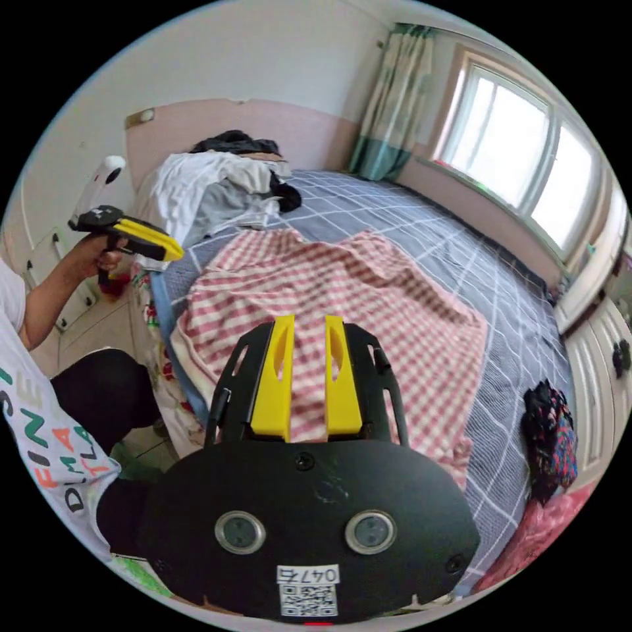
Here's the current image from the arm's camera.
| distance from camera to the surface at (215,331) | 25 centimeters |
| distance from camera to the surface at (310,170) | 117 centimeters |
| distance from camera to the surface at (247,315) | 28 centimeters |
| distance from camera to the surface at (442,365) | 32 centimeters |
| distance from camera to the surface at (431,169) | 106 centimeters |
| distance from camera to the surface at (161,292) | 29 centimeters |
